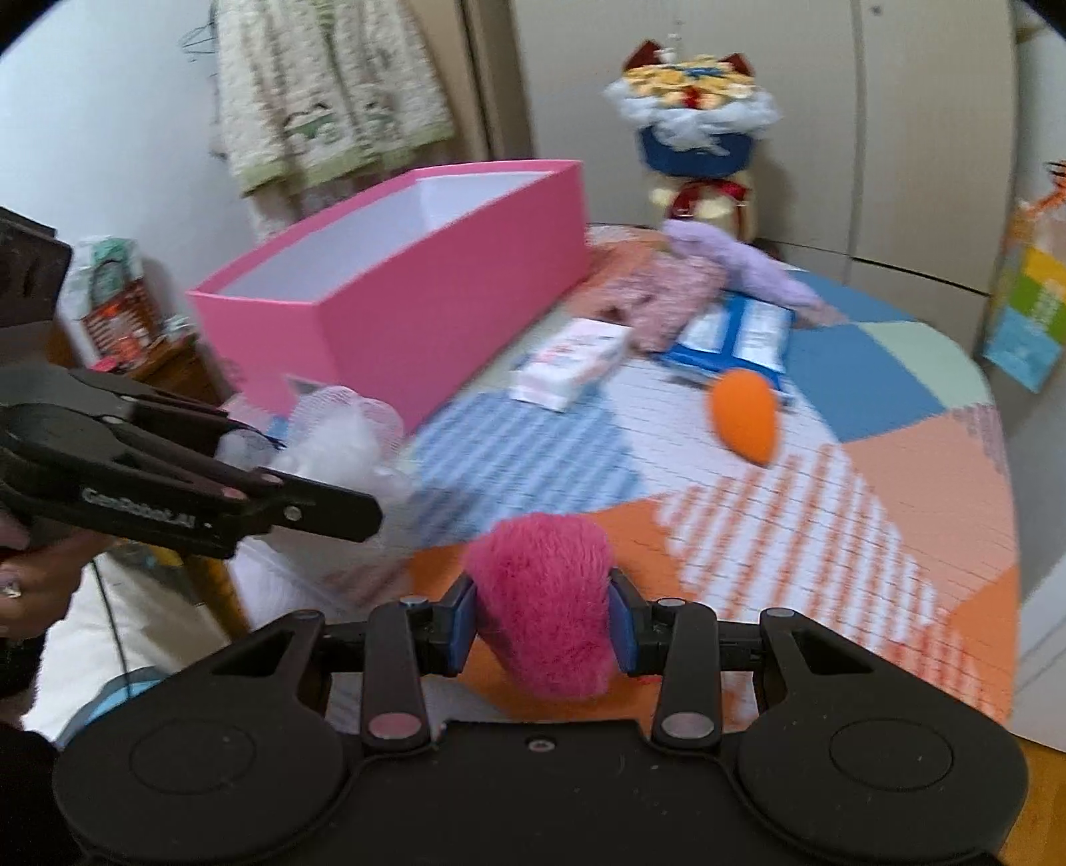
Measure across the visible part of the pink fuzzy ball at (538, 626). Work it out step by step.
True span: about 5.5 cm
Edges: (537, 513), (540, 699)
Span in pixels = sqrt((540 - 537)^2 + (699 - 513)^2) = 186 px
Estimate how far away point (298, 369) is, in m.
0.264
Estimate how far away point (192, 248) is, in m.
1.183
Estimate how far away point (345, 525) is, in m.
0.167
